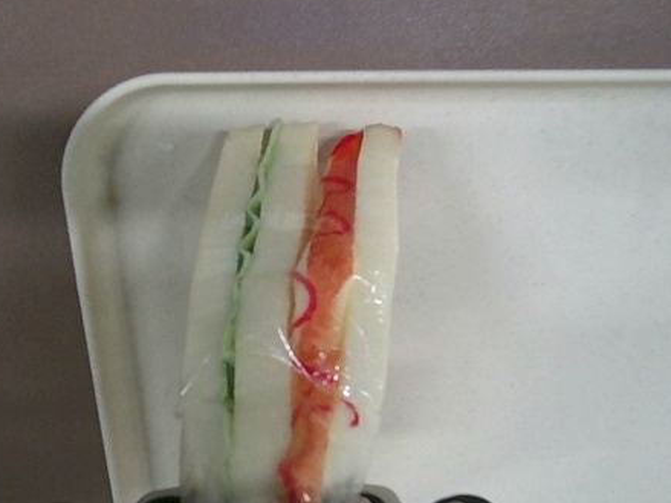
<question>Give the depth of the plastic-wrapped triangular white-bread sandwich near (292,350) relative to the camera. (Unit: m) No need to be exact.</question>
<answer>0.14 m</answer>
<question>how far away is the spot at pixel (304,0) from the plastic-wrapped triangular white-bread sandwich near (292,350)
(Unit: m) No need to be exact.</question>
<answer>0.11 m</answer>
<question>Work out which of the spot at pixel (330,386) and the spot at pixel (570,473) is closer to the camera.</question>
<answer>the spot at pixel (330,386)</answer>
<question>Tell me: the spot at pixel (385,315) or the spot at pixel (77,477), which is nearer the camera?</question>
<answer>the spot at pixel (385,315)</answer>
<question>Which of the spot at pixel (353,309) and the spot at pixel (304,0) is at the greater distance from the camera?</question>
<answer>the spot at pixel (304,0)</answer>
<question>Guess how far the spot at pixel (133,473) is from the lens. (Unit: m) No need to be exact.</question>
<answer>0.22 m</answer>
